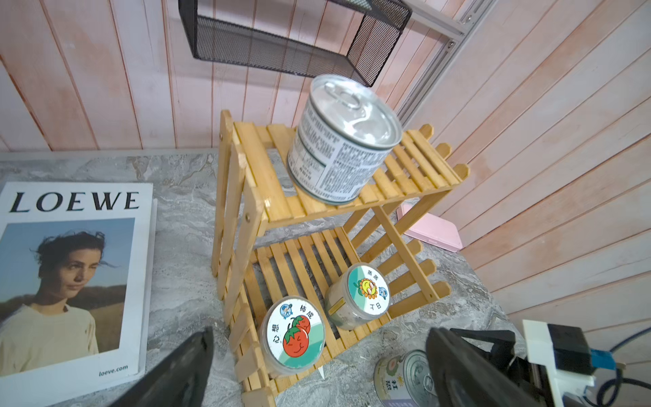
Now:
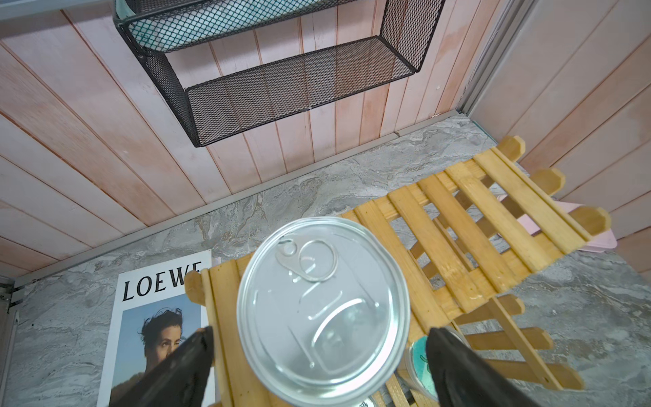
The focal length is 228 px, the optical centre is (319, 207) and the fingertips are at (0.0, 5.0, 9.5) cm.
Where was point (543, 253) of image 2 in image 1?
[441, 180]
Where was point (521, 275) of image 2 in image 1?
[432, 187]
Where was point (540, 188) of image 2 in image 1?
[440, 154]
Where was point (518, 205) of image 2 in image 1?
[429, 159]
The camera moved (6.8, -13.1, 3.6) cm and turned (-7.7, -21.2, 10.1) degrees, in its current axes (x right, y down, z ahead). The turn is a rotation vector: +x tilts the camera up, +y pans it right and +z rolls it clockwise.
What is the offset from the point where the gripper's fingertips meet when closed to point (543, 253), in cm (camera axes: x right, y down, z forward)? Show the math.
Same point in image 1: (441, 180)
Lens distortion: small
Corrected for the turn = (441, 180) rotated by (7.7, 21.2, -10.1) degrees = (579, 93)
Disparity in y = 93 - 253 = -160 px
Pixels from centre = 93 - 207 = -114 px
Depth = (focal length * move down - pixels from centre * move ahead) / disparity = (228 * (-13.1) - (-114) * 3.6) / (-160) = (-2986.8 - (-410.4)) / (-160) = -2576.4 / (-160) = 16.1 cm
Right of the camera ~ 15.8 cm
Down from the camera ~ 3.0 cm
From the fingertips = (right, down, depth) - fingertips = (15.8, 3.0, 16.1) - (0.0, 5.0, 9.5) = (15.8, -2.0, 6.6) cm
If I closed now, would that point be between the fingertips? no
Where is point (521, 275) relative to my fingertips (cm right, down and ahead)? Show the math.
Same point in image 1: (432, 187)
Lens distortion: small
Corrected for the turn = (432, 187) rotated by (7.7, 21.2, -10.1) degrees = (563, 107)
Disparity in y = 107 - 275 = -168 px
Pixels from centre = 107 - 207 = -100 px
Depth = (focal length * move down - pixels from centre * move ahead) / disparity = (228 * (-13.1) - (-100) * 3.6) / (-168) = (-2986.8 - (-360)) / (-168) = -2626.8 / (-168) = 15.6 cm
Right of the camera ~ 13.9 cm
Down from the camera ~ 4.4 cm
From the fingertips = (right, down, depth) - fingertips = (13.9, 4.4, 15.6) - (0.0, 5.0, 9.5) = (13.9, -0.6, 6.1) cm
If I closed now, would that point be between the fingertips? no
